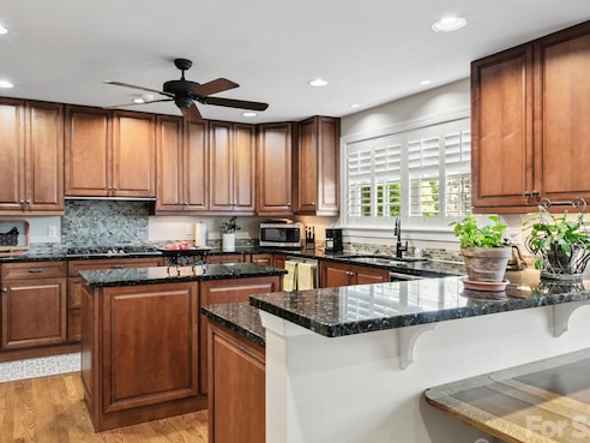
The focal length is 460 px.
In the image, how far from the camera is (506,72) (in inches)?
125

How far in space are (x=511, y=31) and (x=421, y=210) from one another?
6.35ft

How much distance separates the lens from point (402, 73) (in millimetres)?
3756

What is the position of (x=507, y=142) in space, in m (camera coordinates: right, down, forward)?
(1.43, -0.54, 3.20)

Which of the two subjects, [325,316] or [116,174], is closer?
[325,316]

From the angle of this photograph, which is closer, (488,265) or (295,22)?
(488,265)

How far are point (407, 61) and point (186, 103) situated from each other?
1.67m

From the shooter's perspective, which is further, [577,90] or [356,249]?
[356,249]

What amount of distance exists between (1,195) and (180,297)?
8.51ft

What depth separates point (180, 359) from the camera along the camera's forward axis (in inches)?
119

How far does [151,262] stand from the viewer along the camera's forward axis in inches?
186

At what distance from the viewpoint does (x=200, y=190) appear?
5424 millimetres

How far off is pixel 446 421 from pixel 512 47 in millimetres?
2530

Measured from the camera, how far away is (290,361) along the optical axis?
1293mm

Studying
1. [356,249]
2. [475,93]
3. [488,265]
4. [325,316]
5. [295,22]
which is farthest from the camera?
[356,249]

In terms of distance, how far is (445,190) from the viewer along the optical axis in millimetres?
4249

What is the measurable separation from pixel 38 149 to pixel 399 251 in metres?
3.70

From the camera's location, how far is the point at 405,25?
2782mm

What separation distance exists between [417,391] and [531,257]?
2.26m

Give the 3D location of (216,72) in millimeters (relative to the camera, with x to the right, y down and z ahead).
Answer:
(-628, -1187, 3605)

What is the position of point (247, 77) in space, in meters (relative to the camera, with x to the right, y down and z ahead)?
(-0.40, -1.20, 3.79)

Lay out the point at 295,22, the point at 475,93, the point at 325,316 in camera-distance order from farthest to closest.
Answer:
the point at 475,93 > the point at 295,22 > the point at 325,316

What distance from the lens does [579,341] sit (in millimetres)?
2073
